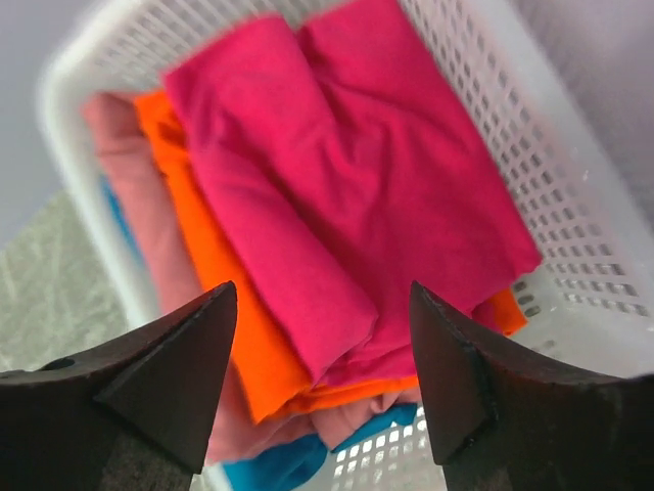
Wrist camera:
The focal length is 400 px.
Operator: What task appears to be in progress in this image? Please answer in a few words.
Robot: Handling fabric items in a basket
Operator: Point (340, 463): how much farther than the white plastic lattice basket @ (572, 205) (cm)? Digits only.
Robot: 7.6
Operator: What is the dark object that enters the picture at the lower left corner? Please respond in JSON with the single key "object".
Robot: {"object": "gripper finger"}
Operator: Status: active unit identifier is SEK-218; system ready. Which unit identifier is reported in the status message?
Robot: The reported unit identifier is SEK-218.
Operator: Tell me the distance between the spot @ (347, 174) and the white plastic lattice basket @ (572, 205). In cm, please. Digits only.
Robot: 11.1
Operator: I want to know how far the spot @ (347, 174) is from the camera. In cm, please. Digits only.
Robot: 22.1
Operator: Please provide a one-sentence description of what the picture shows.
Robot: A two-fingered black gripper is positioned over a white perforated plastic basket holding pink, orange, dusty pink and blue pieces of fabric.
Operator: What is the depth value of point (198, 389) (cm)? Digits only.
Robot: 10.8
